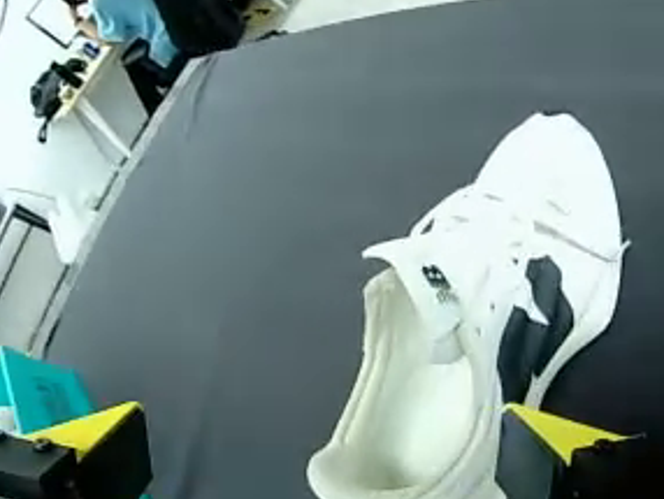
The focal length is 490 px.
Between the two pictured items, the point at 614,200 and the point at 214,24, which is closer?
the point at 614,200

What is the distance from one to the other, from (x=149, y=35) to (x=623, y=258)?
2451mm

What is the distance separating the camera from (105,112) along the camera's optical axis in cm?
285.5

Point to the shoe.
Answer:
[481,309]

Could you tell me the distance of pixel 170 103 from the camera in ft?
3.20

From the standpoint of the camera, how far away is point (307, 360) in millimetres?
414

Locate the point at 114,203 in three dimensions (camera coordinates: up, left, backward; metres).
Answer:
(0.090, 0.436, -0.916)

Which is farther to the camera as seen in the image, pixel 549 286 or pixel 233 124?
pixel 233 124

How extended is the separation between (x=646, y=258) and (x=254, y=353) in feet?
1.15

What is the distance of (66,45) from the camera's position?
255.5cm

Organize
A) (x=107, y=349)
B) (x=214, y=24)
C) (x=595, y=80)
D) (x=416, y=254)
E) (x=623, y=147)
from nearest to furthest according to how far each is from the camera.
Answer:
(x=416, y=254) → (x=623, y=147) → (x=595, y=80) → (x=107, y=349) → (x=214, y=24)

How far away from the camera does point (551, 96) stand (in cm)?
37.3

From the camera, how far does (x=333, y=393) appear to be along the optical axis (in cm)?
38.2

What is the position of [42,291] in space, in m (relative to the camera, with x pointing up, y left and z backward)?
(-0.295, 1.908, -2.841)

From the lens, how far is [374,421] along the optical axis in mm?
248

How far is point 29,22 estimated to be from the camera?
2379 mm

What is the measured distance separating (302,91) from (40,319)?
3010 millimetres

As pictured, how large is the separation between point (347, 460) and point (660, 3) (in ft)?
1.47
